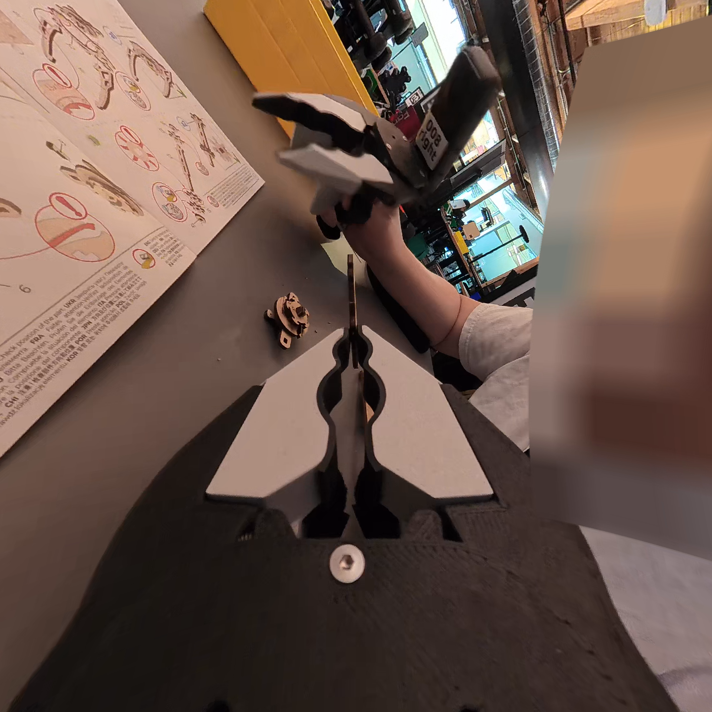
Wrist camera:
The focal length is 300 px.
In camera coordinates, pixel (x=92, y=85) has a depth of 6.4 in.
The camera is separated from pixel (x=531, y=68) by 174.7 in.
In camera coordinates, pixel (x=297, y=587) has a depth of 1.9 in.
Of the two, pixel (x=404, y=475) and pixel (x=432, y=202), the farther is pixel (x=432, y=202).
The segment joining pixel (x=297, y=587) and pixel (x=404, y=475) has a length of 1.2 in.
Between pixel (x=412, y=504) and pixel (x=537, y=63), the lens is nearest to pixel (x=412, y=504).
